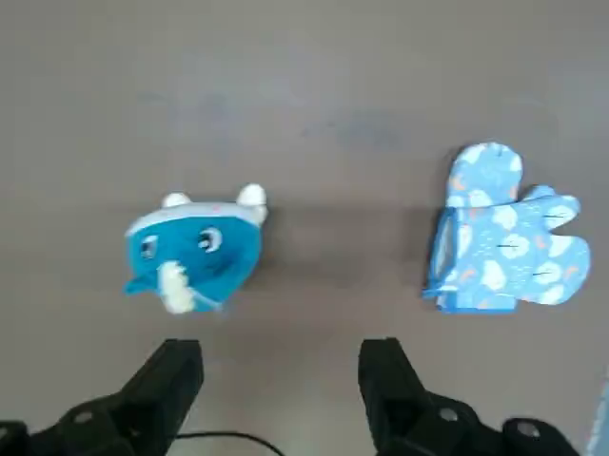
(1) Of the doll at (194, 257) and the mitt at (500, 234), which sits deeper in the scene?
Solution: The mitt.
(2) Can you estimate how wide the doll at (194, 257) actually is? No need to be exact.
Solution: 14cm.
